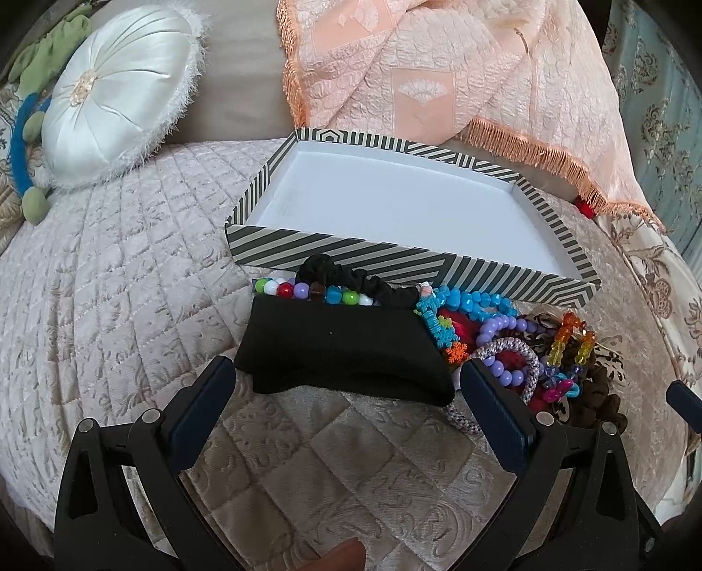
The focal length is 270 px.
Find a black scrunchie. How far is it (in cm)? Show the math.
Position in the image: (318, 268)
Endpoints: (301, 265), (418, 298)
Size in the image = sqrt((418 - 301)^2 + (298 - 265)^2) = 122 px
True size: about 6.7 cm
Depth = focal length * true size / size in the image = 270 * 6.7 / 122 = 14.8 cm
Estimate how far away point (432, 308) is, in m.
0.140
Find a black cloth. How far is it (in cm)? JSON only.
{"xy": [376, 352], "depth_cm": 11.9}
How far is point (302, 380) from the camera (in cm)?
12.9
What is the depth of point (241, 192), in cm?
25.8
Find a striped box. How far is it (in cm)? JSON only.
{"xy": [262, 246], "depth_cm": 17.1}
